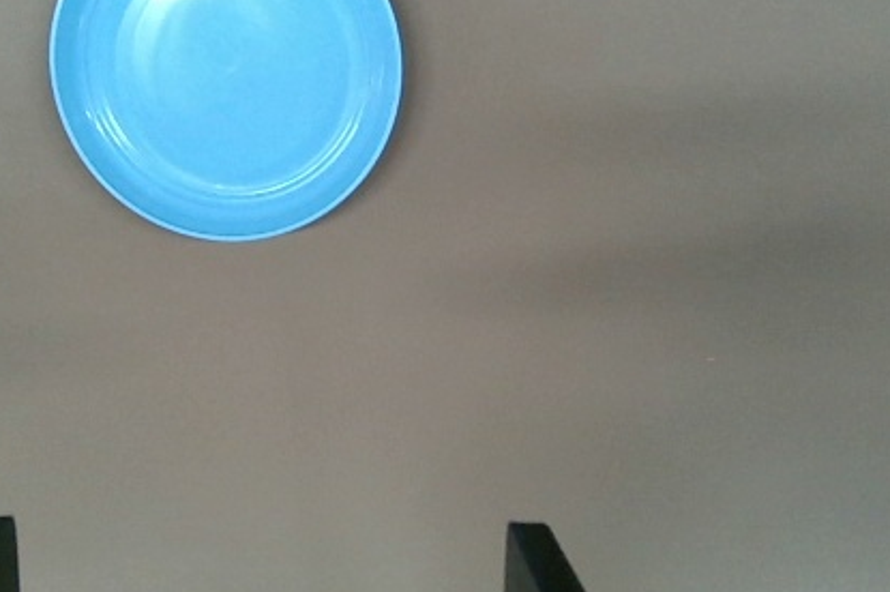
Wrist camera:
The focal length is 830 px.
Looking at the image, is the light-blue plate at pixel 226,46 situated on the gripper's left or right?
I'd say left.
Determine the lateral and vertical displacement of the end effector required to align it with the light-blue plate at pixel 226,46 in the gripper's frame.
It's 4.3cm left and 13.2cm up.
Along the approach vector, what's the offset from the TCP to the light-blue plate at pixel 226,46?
33.4cm in the pointing direction.
